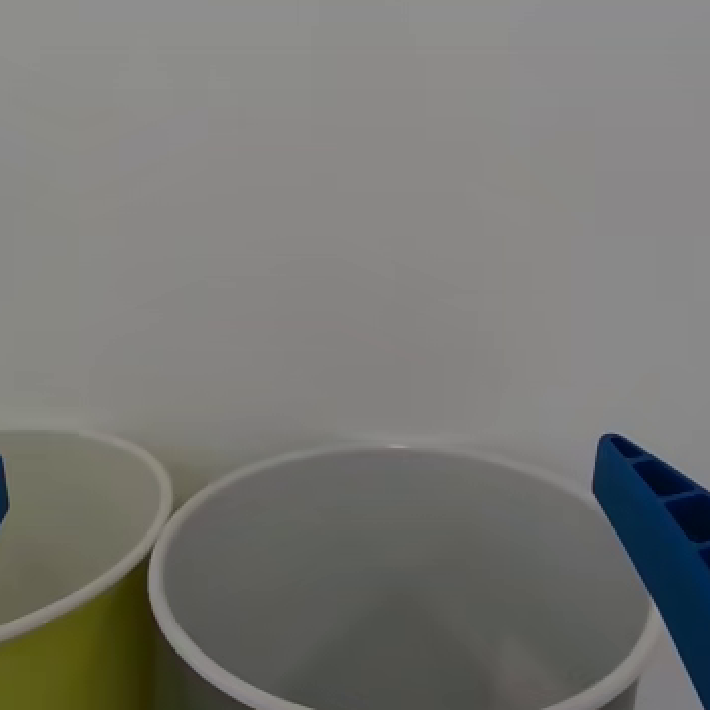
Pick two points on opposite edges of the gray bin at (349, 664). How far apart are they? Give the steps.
Physical size ≈ 15.5 cm
Edges: (184, 664), (642, 664)
Size in pixels = 642 − 184 = 458 px
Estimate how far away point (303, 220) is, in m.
0.423
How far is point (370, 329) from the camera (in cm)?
42.6
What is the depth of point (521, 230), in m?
0.405
